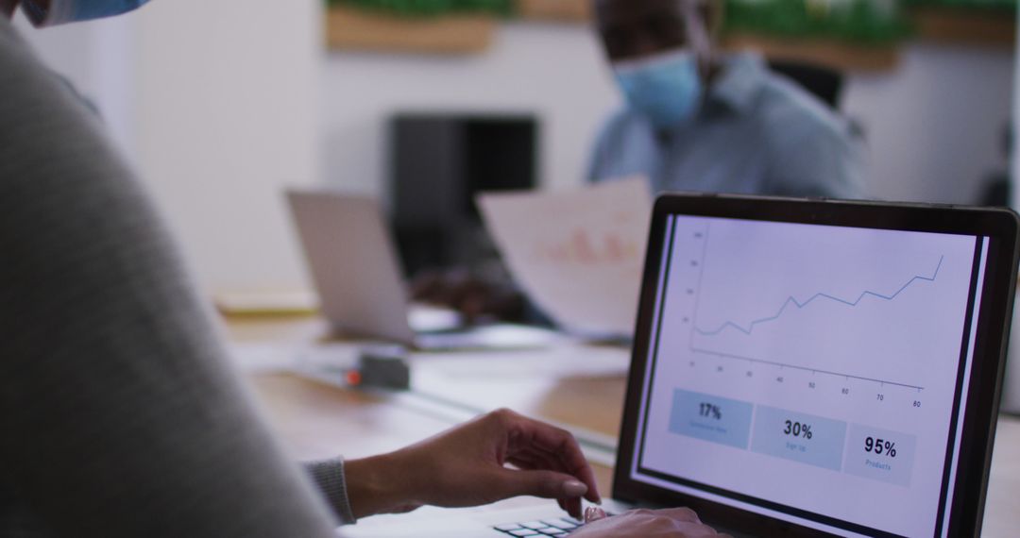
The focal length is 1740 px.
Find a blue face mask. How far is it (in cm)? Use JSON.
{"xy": [662, 87], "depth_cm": 278.5}
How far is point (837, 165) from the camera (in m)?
2.651
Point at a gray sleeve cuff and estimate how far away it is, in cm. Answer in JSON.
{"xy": [332, 486], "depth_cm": 155.2}
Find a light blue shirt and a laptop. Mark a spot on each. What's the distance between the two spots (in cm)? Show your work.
Light blue shirt: pixel (739, 141), depth ≈ 280.2 cm
Laptop: pixel (381, 279), depth ≈ 237.3 cm
Difference in the image plane ≈ 59.1 cm
Depth difference = 280.2 − 237.3 = 42.9 cm
Total distance = √(difference in the image plane² + depth difference²) = √(59.1² + 42.9²) = 73.0 cm
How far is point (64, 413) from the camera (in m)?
1.235
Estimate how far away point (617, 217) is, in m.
2.246
